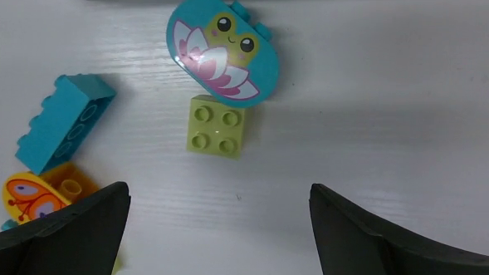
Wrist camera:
Prompt: Which way in the image would the cyan brick at pixel x=64, y=121 need to slide to cover the lime brick at pixel x=217, y=124, left or right?
Response: right

Prompt: Someone who gets it right says the cyan brick at pixel x=64, y=121 is on which side of the gripper in the camera view, right or left?
Response: left

